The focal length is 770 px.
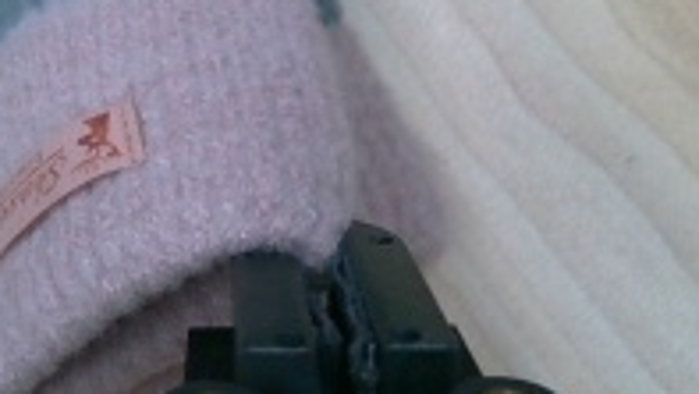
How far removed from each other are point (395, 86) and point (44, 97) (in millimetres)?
72

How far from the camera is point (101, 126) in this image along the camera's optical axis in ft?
0.407

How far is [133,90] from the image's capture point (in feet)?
0.415

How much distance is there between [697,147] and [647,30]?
0.089ft

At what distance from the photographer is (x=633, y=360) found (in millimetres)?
154

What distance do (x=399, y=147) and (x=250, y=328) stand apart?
0.293 feet

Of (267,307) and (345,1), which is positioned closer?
(267,307)

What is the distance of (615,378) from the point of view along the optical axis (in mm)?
153

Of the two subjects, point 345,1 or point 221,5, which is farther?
point 345,1

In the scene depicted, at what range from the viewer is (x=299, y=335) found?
79 mm

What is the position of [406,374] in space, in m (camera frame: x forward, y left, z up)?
(0.076, -0.005, -0.017)

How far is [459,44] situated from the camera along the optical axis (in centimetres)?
17.0

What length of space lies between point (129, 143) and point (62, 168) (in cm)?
1.2

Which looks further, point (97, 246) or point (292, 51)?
point (292, 51)

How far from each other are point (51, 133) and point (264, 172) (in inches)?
1.94

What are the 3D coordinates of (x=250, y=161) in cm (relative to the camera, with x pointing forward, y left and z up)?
(9.9, 1.3, 0.4)

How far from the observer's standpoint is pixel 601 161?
0.165 m

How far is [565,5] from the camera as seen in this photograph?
0.570 feet

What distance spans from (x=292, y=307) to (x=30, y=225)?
0.166 feet

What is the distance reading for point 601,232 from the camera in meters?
0.161

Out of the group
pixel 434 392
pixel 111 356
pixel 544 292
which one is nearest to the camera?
pixel 434 392

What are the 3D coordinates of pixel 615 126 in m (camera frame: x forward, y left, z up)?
(0.167, -0.053, 0.014)

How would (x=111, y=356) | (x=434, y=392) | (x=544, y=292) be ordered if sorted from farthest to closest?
(x=544, y=292)
(x=111, y=356)
(x=434, y=392)
